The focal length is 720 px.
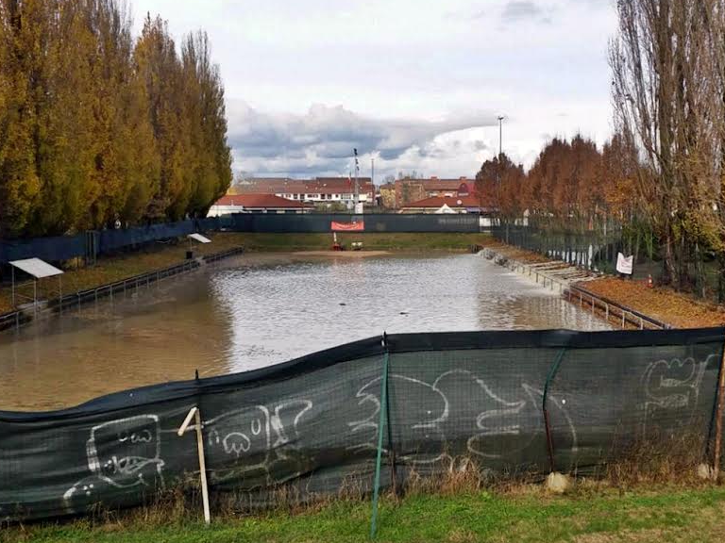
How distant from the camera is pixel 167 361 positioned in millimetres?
15358

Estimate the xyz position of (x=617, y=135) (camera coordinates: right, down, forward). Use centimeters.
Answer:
(834, -445, 2351)

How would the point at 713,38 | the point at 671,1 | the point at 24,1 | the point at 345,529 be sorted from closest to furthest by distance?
the point at 345,529, the point at 713,38, the point at 671,1, the point at 24,1

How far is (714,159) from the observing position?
16.4 m

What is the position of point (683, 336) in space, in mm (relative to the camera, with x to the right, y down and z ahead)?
(3156, 636, 7054)

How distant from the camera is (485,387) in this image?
676cm

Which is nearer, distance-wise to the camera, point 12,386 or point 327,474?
point 327,474

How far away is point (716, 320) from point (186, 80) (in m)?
36.3

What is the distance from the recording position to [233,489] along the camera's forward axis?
6420 mm

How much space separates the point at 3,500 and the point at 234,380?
83.8 inches

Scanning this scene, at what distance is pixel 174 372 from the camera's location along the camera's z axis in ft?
46.6

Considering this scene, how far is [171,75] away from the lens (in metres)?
43.0

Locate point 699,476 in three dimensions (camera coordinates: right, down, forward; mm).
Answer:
(3284, 1999, 6980)

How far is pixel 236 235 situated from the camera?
5782cm

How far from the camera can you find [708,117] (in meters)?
16.7

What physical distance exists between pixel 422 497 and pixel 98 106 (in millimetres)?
28230

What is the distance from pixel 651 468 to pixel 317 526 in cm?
336

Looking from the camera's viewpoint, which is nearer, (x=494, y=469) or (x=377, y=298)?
(x=494, y=469)

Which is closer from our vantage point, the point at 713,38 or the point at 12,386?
the point at 12,386

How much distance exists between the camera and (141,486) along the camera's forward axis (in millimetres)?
6218

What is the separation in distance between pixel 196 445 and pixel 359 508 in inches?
60.4

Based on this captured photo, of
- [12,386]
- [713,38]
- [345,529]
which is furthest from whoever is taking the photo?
[713,38]

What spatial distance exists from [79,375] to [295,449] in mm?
9092
